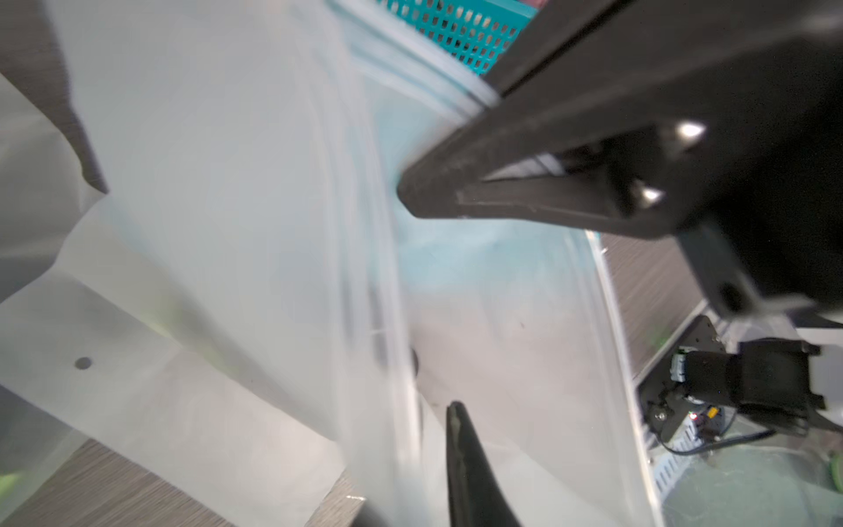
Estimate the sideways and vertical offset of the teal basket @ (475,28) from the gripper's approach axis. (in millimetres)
Right: 48 mm, then up: 145 mm
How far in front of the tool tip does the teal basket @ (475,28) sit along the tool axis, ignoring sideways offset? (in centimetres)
31.2 cm
